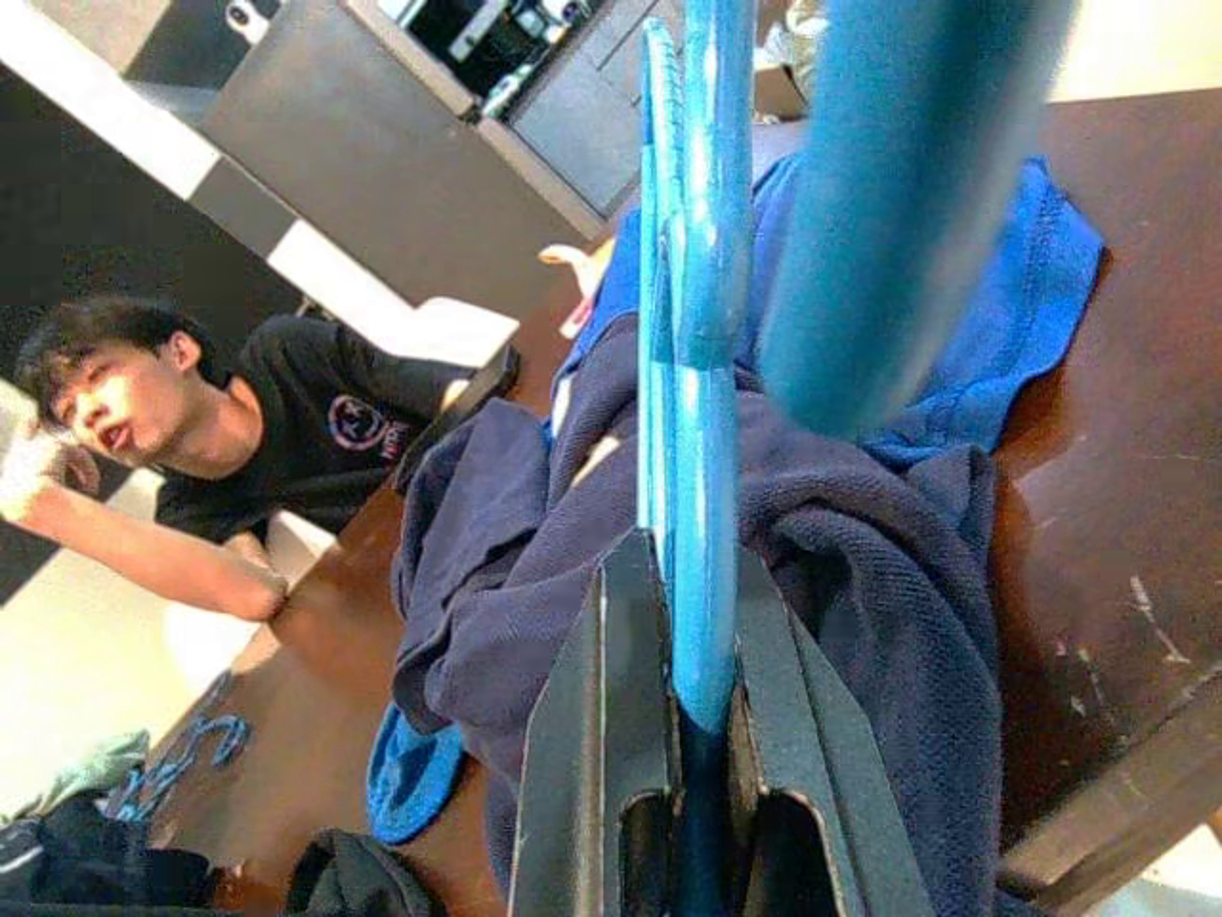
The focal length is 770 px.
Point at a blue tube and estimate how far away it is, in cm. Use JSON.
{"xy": [930, 86], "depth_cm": 4.8}
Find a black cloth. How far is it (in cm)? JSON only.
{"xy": [871, 553], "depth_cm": 15.8}
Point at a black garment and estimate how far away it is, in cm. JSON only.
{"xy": [340, 402], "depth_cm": 104.9}
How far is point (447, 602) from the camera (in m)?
0.307
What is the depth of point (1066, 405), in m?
0.211
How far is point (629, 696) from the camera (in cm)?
7.2
